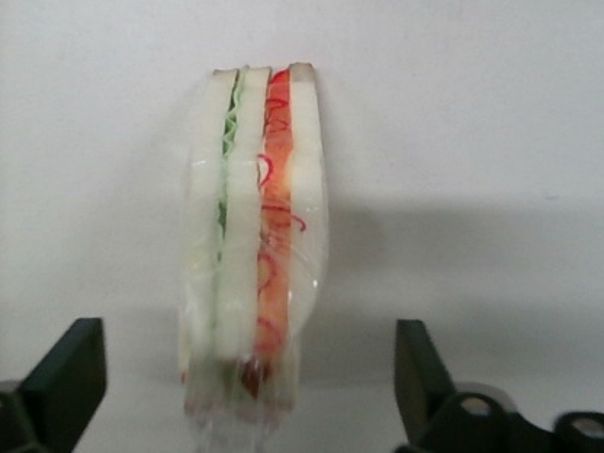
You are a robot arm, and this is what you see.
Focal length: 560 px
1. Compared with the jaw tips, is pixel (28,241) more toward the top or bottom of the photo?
top
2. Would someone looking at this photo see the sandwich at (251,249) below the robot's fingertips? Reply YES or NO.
NO
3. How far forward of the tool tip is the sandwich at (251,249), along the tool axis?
1.9 cm
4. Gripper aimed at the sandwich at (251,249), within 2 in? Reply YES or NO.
YES
